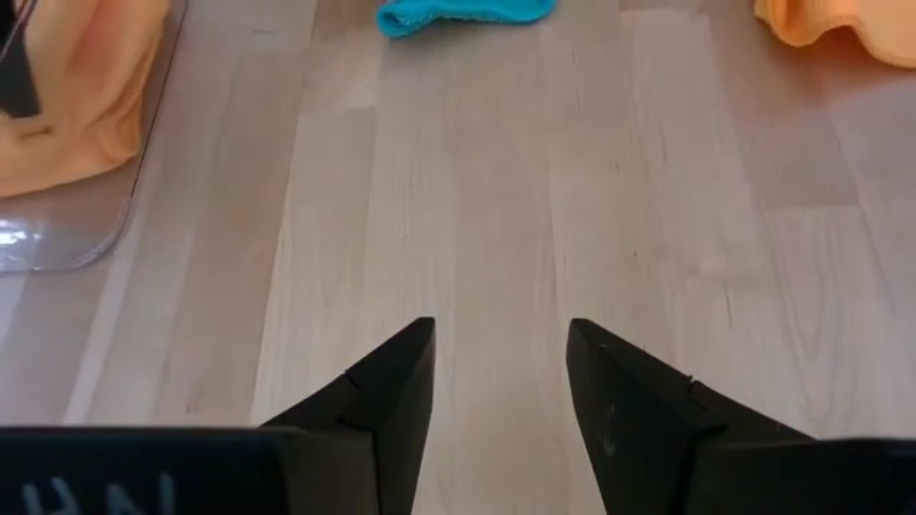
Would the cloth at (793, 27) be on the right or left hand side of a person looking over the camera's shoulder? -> right
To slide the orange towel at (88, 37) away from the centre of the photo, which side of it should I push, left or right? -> right
